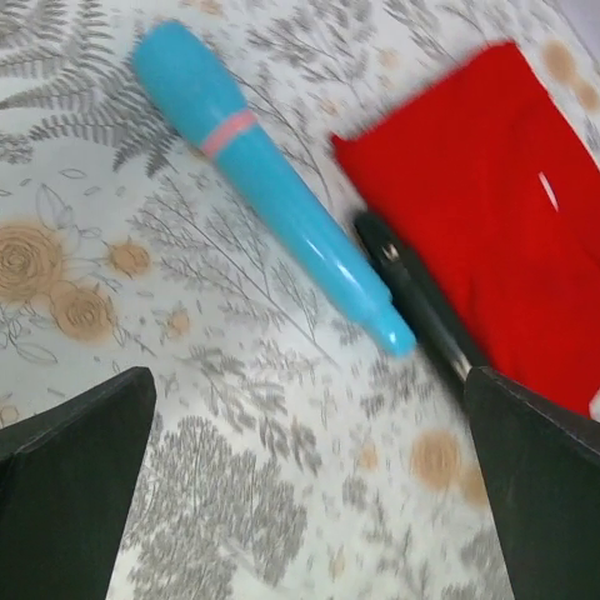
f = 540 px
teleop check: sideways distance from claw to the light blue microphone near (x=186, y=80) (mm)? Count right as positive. -70
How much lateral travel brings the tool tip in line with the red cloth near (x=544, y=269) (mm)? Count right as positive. 163
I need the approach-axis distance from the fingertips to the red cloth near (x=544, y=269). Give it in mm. 187
